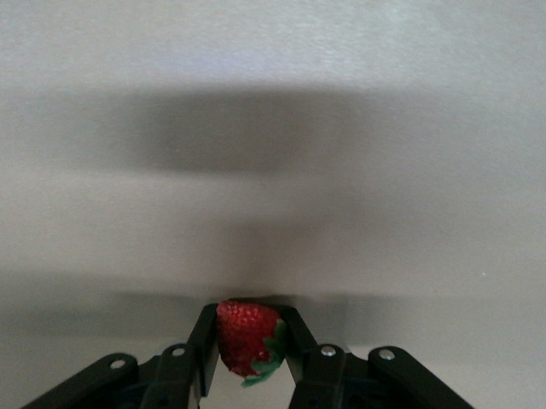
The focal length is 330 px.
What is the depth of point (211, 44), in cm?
11.4
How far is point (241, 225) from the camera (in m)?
0.138
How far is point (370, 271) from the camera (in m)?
0.141
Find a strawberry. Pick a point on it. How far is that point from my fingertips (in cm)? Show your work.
Where the fingertips would meet: pixel (253, 325), depth ≈ 16.4 cm
Strawberry: pixel (251, 328), depth ≈ 13.7 cm
Forward = object depth - fingertip depth = 13.7 - 16.4 = -2.7 cm
Right of the fingertips ≈ 0.1 cm
Down from the fingertips ≈ -0.9 cm
Straight-line distance = √(forward² + right² + down²) = √((-2.7)² + 0.1² + (-0.9)²) = 2.8 cm
